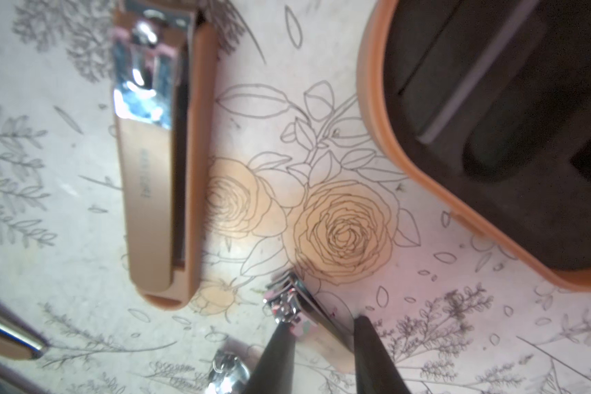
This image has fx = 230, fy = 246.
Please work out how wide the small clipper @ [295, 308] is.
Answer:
1.5 cm
